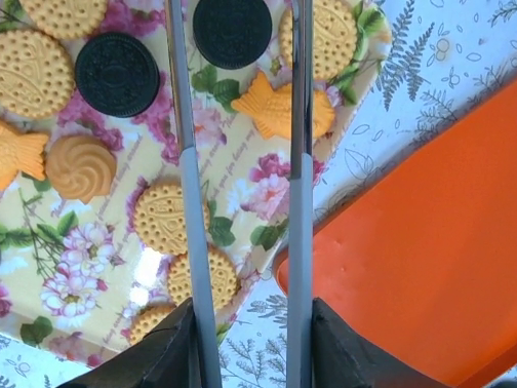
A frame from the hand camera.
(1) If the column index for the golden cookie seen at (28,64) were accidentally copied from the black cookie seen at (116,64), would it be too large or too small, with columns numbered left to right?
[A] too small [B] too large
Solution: [B] too large
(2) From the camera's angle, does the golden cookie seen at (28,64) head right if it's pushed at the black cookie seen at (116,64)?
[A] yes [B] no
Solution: [A] yes
